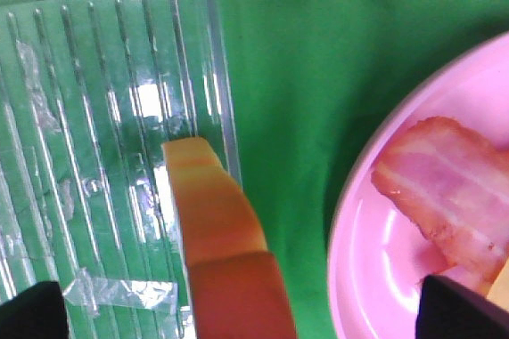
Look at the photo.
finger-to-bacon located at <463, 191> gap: 0.115m
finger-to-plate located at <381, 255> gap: 0.110m
